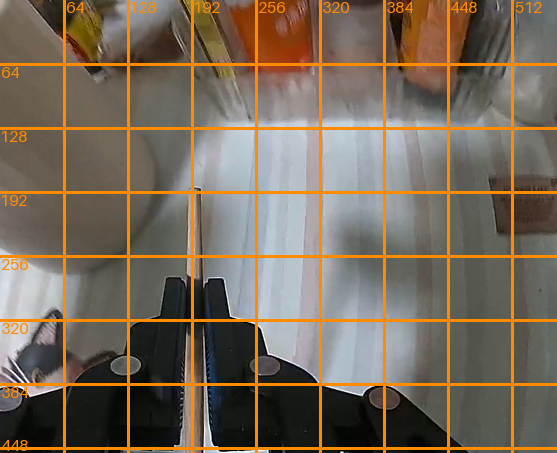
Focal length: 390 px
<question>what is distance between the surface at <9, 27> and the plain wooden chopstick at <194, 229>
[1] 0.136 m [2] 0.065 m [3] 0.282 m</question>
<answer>[1] 0.136 m</answer>
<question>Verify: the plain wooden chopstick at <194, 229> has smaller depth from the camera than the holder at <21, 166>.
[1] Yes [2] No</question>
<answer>[1] Yes</answer>
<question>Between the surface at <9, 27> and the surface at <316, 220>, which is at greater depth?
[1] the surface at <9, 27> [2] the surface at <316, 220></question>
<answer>[2] the surface at <316, 220></answer>
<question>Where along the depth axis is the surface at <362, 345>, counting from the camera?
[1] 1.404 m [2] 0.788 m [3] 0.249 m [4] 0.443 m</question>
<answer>[3] 0.249 m</answer>
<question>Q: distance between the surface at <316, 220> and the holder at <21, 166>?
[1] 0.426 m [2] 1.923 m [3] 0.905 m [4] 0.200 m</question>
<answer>[4] 0.200 m</answer>
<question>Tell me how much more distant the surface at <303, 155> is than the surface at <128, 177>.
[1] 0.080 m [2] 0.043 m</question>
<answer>[2] 0.043 m</answer>
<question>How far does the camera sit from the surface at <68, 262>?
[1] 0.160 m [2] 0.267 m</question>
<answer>[2] 0.267 m</answer>
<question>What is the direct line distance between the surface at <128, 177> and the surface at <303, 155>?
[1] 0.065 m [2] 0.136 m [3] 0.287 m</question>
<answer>[2] 0.136 m</answer>
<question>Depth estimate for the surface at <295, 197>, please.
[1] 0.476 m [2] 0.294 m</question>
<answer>[2] 0.294 m</answer>
